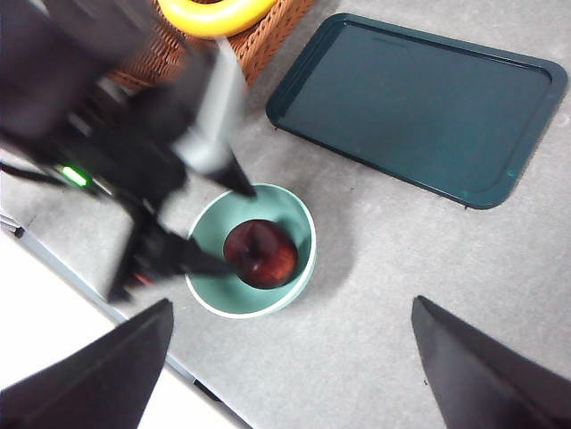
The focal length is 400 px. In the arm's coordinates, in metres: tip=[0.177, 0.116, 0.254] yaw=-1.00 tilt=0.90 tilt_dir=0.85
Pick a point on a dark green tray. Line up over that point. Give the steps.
Dark green tray: at (442, 113)
Where the gripper would land: (388, 381)
Error right in the image ≈ 0.079 m
Error up in the image ≈ 0.238 m
Image right, in the arm's axes = (cos(yaw), sin(yaw)) = (cos(-1.00), sin(-1.00)) = (0.540, -0.841)
Image up, in the arm's axes = (-sin(yaw), cos(yaw)) = (0.841, 0.540)
Move = error right × image right + error up × image up = 0.079 × (0.540, -0.841) + 0.238 × (0.841, 0.540) = (0.243, 0.062) m
New position = tip + move = (0.177, 0.116) + (0.243, 0.062) = (0.420, 0.178) m
Distance to move = √(0.243² + 0.062²) = 0.251 m
Lined up already (within 0.02 m)? 0.251 ≥ 0.02, so no
